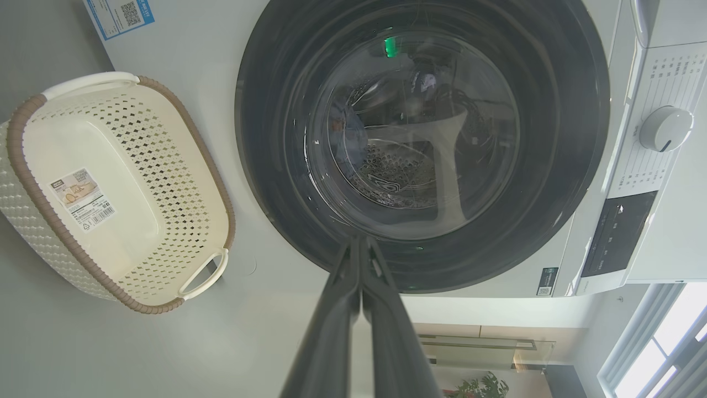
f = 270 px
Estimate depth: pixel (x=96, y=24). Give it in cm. 34 centimeters
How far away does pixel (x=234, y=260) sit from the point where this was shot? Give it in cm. 53 centimeters
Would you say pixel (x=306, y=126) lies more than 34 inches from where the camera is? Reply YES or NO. NO
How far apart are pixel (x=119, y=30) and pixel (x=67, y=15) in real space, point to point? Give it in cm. 9 centimeters
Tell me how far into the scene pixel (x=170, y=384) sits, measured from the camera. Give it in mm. 454 millimeters
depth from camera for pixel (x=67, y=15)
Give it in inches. 13 inches
